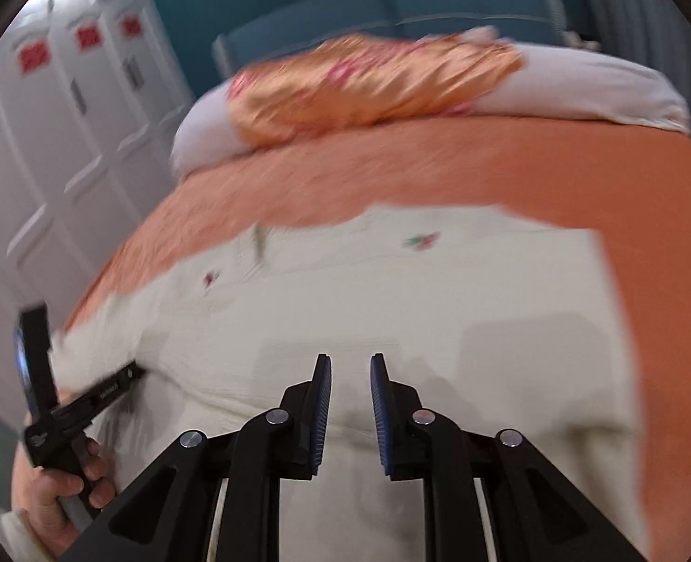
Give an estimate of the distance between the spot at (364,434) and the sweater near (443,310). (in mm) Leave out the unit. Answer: 91
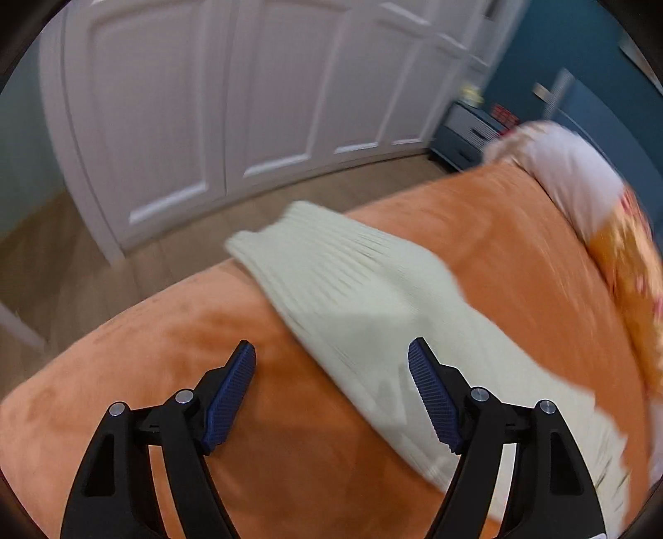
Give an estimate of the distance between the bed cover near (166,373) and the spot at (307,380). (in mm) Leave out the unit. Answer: 79
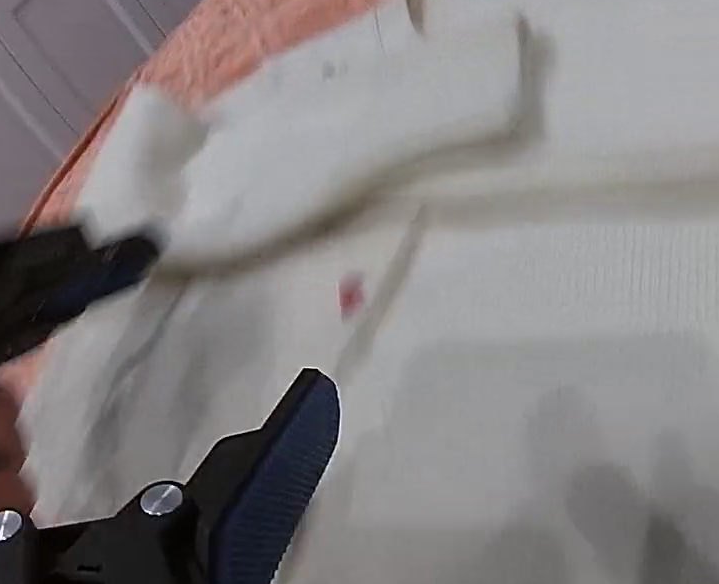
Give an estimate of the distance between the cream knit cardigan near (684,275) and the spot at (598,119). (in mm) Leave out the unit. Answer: 89
